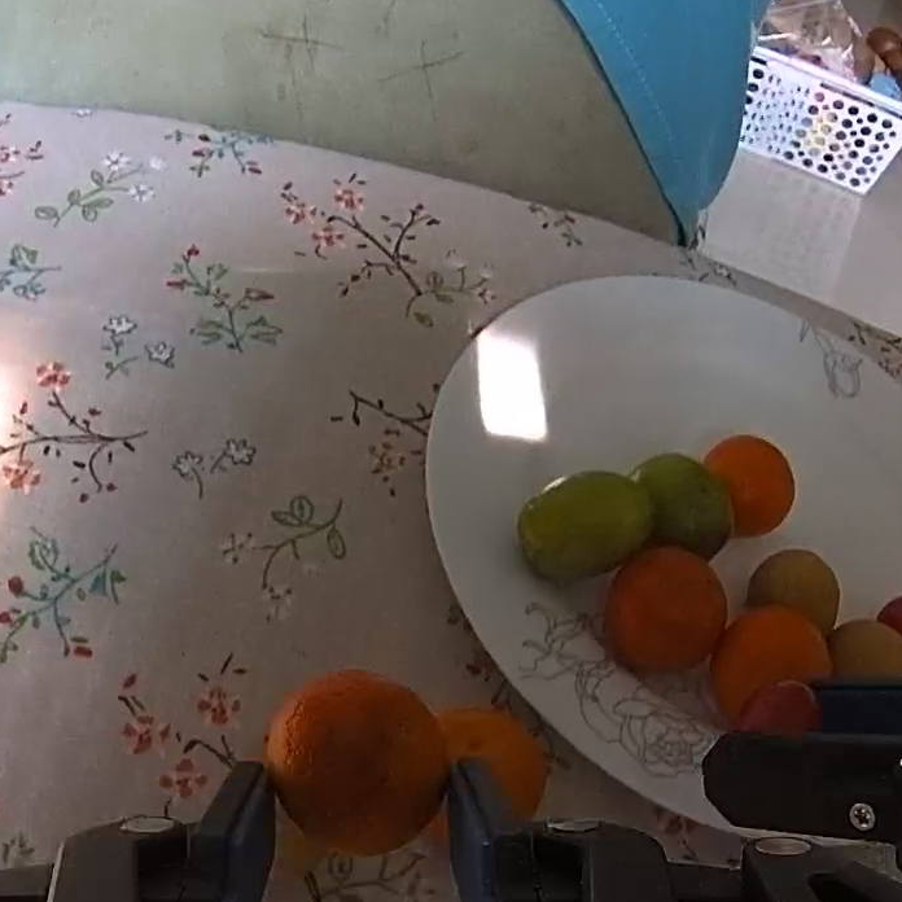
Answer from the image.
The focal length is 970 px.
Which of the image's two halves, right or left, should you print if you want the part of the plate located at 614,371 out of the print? Left.
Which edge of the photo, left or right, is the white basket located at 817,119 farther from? Left.
